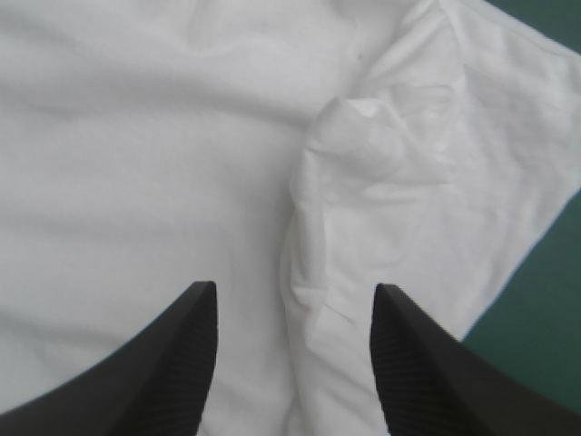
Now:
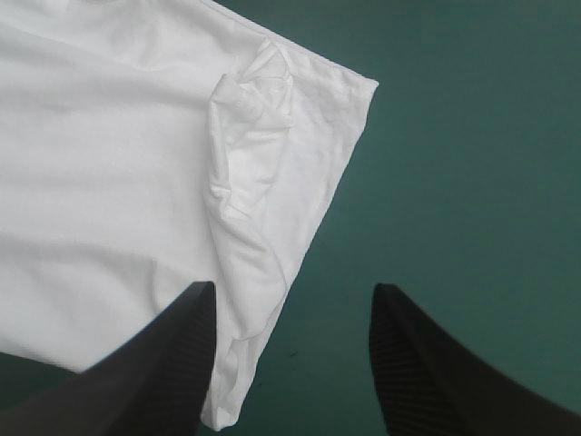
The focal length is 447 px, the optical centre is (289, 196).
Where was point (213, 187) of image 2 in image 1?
[298, 288]
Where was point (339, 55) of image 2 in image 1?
[563, 27]
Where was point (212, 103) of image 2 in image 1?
[308, 152]
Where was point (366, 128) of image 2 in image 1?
out of view
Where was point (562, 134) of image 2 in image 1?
out of view
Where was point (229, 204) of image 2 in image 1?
[322, 312]
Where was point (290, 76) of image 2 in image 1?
[462, 72]
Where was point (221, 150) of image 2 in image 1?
[316, 228]
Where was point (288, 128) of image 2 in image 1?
[443, 181]
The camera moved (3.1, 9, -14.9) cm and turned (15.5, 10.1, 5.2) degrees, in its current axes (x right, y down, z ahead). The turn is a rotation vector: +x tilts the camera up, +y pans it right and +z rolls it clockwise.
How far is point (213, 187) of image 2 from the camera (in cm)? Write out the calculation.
Match in image 1: (298, 288)
Lens distortion: small
Without the rotation = (298, 288) rotated by (-15.5, -10.1, -5.2) degrees = (230, 429)
Parallax in y = 429 − 187 = 242 px
Pixels from centre = 429 − 196 = 233 px
Depth = (focal length × move down − pixels from centre × move ahead) ÷ parallax = (447 × 9 − 233 × (-14.9)) ÷ 242 = (4023 − (-3471.7)) ÷ 242 = 7494.7 ÷ 242 = 31.0 cm
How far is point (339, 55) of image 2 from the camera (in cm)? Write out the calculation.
Match in image 1: (563, 27)
Lens distortion: small
Without the rotation = (563, 27) rotated by (-15.5, -10.1, -5.2) degrees = (442, 146)
Parallax in x = 442 − 339 = 103 px
Pixels from centre = 442 − 289 = 153 px
Depth = (focal length × move right − pixels from centre × move ahead) ÷ parallax = (447 × 3.1 − 153 × (-14.9)) ÷ 103 = (1385.7 − (-2279.7)) ÷ 103 = 3665.4 ÷ 103 = 35.6 cm
